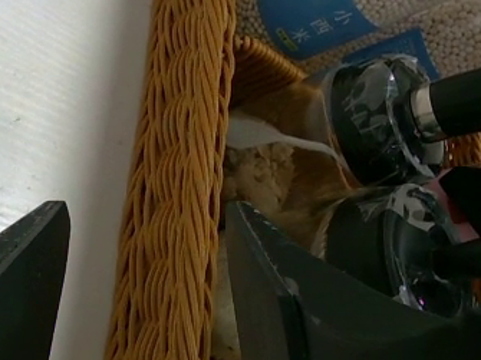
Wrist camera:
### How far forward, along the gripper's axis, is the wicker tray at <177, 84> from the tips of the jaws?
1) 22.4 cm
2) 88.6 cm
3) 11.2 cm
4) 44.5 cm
3

